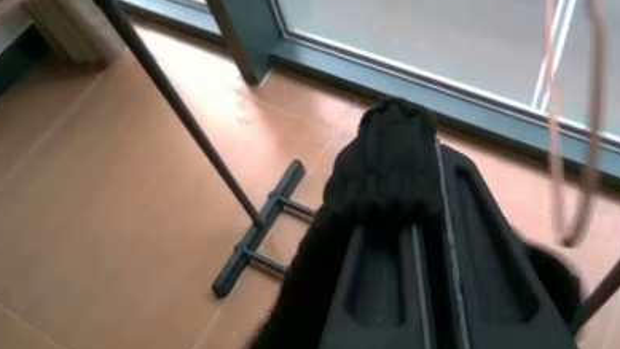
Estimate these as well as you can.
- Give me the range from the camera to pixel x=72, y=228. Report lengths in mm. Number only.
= 1437
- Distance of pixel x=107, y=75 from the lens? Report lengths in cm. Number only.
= 167.6
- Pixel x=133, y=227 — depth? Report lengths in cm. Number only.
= 140.1
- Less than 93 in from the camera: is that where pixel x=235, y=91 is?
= Yes
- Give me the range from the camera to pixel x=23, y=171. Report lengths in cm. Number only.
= 156.4
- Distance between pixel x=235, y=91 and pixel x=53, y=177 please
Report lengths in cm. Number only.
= 54.9
